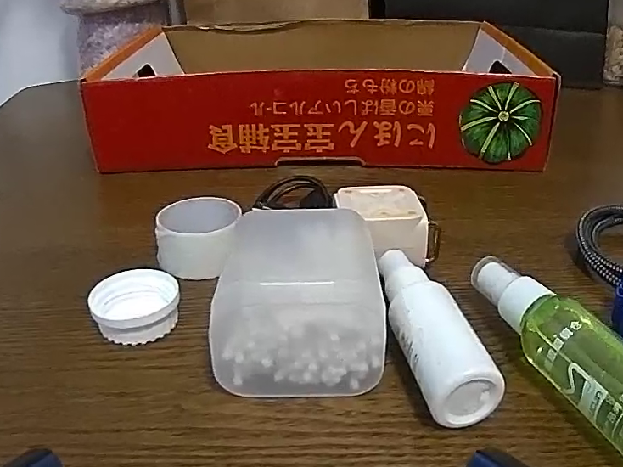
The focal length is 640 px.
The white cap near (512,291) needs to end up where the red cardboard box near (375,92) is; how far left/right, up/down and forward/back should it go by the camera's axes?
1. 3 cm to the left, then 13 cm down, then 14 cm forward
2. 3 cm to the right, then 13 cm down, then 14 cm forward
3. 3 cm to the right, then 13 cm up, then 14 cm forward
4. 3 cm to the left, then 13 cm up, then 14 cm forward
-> 4.
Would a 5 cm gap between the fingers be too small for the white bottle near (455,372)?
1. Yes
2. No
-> 2.
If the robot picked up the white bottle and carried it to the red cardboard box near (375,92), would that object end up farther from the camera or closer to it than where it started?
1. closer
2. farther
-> 2.
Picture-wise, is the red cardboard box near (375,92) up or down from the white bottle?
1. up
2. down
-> 1.
